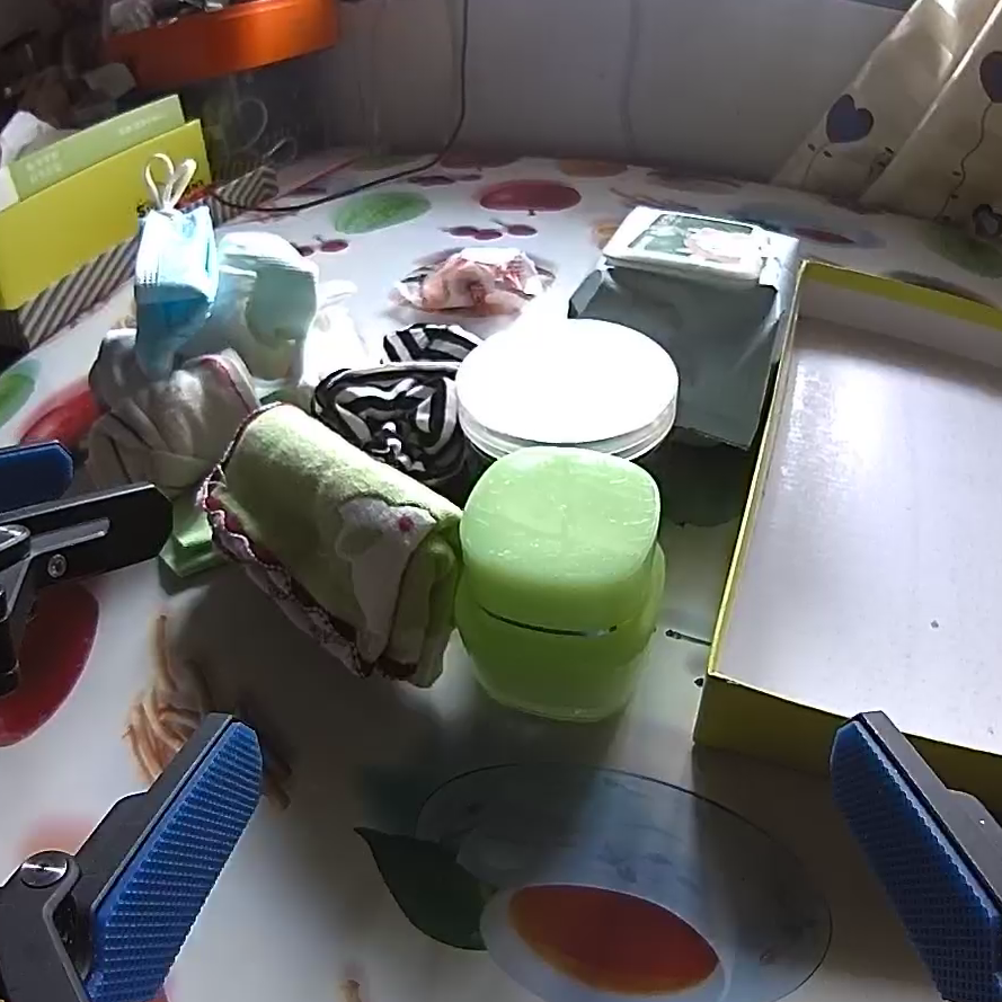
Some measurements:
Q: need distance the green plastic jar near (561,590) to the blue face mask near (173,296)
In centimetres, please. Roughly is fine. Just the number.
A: 19
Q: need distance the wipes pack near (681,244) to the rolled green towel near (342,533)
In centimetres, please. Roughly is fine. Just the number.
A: 19
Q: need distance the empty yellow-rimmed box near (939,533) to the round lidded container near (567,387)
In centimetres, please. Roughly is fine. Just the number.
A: 15
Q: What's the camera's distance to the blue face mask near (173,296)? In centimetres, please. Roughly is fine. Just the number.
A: 23
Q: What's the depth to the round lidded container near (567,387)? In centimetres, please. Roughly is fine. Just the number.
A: 21
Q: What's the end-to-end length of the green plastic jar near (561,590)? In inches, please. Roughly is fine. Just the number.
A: 3
